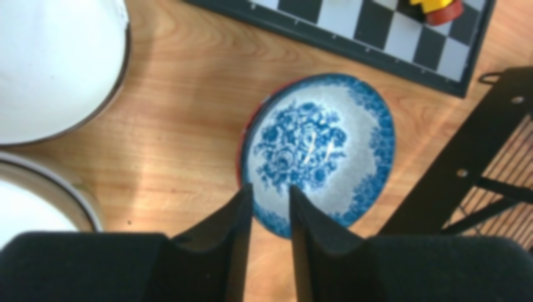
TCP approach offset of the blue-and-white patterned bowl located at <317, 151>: 2.7 inches
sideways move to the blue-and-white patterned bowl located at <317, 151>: right by 1.5 inches
